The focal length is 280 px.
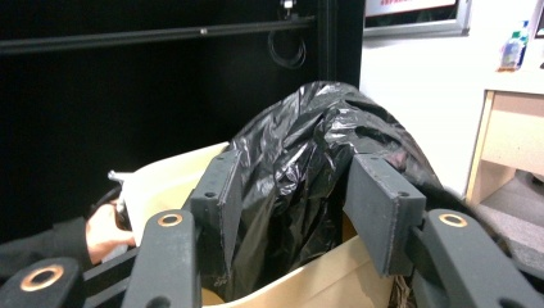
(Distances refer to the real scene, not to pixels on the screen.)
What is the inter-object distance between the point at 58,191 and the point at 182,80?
71.3 cm

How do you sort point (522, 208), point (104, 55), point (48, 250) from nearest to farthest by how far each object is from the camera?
point (48, 250) < point (104, 55) < point (522, 208)

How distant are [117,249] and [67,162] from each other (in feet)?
3.263

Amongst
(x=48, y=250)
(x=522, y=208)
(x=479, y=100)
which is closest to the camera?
(x=48, y=250)

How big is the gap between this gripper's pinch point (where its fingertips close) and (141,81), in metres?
1.286

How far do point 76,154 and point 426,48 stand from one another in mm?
1728

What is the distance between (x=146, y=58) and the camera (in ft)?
3.930

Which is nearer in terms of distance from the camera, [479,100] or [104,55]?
[104,55]

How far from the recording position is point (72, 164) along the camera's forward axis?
1.160m

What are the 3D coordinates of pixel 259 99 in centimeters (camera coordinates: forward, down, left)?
(159.8, -31.1, 6.6)

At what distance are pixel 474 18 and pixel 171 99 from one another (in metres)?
1.421

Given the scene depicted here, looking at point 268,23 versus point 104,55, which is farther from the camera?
point 268,23

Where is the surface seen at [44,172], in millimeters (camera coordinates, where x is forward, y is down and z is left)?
(1113, 76, 914)

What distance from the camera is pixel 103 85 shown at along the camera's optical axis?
1.137 meters

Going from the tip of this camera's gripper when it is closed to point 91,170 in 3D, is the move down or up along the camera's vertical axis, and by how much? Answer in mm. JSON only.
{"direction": "down", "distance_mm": 65}

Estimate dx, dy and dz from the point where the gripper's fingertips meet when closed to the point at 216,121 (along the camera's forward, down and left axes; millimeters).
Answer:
(1374, -179, 302)

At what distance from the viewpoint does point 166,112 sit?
1.321 meters

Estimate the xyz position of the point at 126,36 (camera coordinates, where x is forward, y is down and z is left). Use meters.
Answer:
(1.093, -0.463, 0.572)

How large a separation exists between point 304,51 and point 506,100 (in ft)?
3.306

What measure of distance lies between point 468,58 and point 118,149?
166.5cm

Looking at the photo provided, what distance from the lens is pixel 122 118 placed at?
1.216m

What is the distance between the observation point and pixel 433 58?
142.1 cm

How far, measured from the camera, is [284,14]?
148.9cm

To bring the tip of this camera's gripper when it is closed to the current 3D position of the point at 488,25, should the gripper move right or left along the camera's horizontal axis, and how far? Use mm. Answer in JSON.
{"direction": "right", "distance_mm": 930}

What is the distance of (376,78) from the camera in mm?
1727

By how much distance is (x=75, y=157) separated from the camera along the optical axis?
115.8 centimetres
